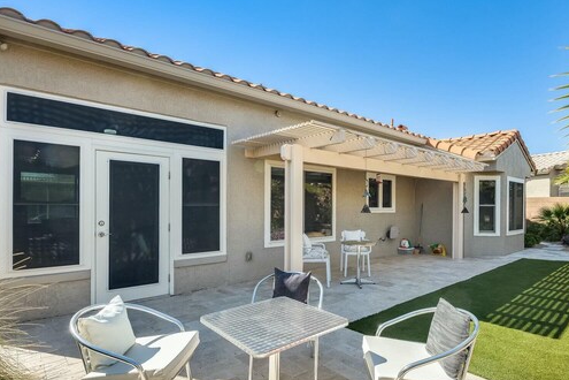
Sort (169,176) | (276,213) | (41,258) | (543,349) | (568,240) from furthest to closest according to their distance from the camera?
(568,240)
(276,213)
(169,176)
(41,258)
(543,349)

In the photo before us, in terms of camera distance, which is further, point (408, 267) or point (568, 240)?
point (568, 240)

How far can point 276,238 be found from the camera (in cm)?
803

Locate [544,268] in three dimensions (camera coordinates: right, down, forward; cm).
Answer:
(735, 223, 868)

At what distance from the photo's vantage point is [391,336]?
170 inches

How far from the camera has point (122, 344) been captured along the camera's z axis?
2.71 meters

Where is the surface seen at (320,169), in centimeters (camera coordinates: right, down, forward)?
(101, -54, 911)

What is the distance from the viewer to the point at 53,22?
195 inches

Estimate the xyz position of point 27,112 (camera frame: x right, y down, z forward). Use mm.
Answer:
(-3758, -1123, 5205)

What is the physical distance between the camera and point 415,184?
487 inches

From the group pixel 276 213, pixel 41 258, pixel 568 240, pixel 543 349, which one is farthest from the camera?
pixel 568 240

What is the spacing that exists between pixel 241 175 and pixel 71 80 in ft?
10.9

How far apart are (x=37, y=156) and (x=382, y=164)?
667cm

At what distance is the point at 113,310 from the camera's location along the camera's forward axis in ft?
9.17

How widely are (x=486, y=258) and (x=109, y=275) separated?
10.9 metres

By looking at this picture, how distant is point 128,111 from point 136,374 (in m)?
4.84

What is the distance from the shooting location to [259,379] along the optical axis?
328 cm

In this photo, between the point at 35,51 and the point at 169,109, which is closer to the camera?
the point at 35,51

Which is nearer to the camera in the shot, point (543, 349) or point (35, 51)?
point (543, 349)

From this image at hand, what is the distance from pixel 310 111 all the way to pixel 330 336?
551 centimetres

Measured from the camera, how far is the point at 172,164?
6.46m

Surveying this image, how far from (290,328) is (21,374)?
9.10 ft

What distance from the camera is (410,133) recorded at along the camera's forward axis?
34.4 feet
